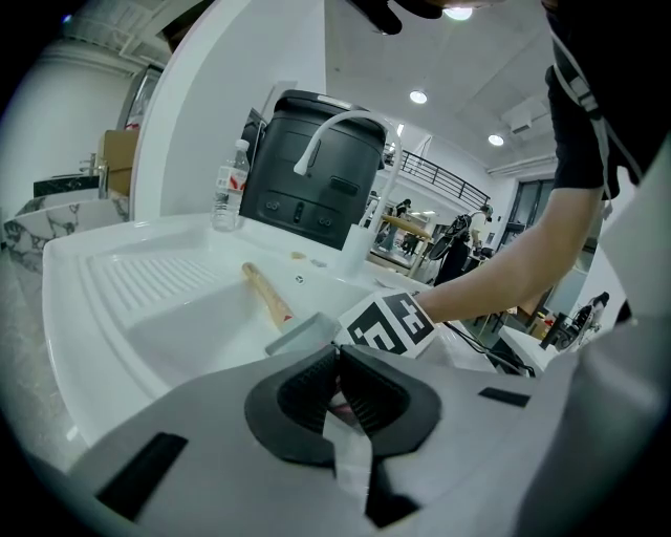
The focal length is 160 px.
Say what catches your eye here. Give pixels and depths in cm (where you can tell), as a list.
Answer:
- water bottle (229, 187)
- curved white faucet (358, 114)
- ribbed draining board (157, 278)
- black appliance (315, 168): 56.9 cm

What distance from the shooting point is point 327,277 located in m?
0.341

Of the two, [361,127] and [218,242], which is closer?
[218,242]

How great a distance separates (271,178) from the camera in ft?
1.888

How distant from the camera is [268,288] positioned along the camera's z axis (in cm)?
31.1

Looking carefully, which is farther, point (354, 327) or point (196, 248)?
point (196, 248)

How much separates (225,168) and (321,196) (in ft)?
1.262

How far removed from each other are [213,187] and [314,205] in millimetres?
373

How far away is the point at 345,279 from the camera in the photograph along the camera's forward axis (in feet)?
1.132

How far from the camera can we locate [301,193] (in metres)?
0.600

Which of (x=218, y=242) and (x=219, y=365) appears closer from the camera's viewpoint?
(x=219, y=365)

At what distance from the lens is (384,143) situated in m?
0.598

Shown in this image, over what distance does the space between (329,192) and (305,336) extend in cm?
54.5

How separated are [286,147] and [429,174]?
601.9cm

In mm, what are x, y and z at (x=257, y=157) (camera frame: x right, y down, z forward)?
(-347, -488, 568)

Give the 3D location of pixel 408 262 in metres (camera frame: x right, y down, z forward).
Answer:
(0.540, -0.047, 1.135)

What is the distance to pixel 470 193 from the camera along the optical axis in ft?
14.548

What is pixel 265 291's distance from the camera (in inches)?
12.03
